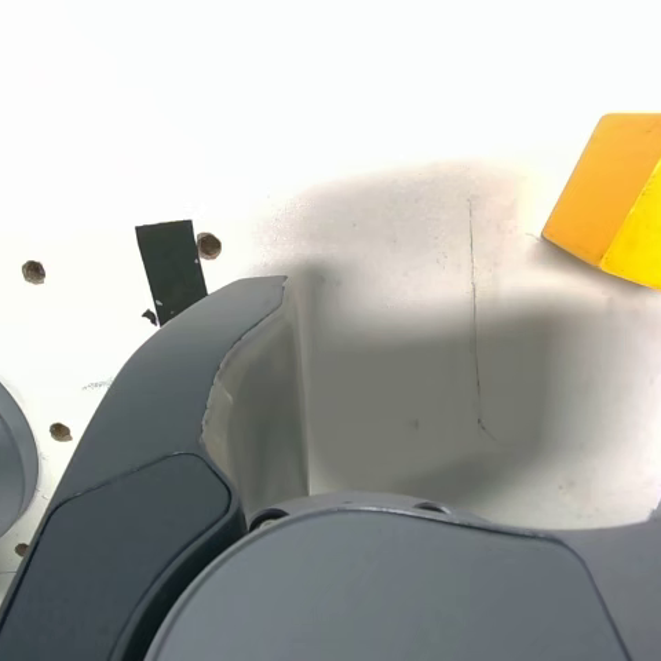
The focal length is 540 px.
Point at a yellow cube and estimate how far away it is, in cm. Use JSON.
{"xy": [643, 210], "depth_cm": 13.3}
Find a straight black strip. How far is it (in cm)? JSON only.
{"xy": [170, 254], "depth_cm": 18.5}
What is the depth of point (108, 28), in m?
0.16
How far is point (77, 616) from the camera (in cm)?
5.8
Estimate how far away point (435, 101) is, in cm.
16.3
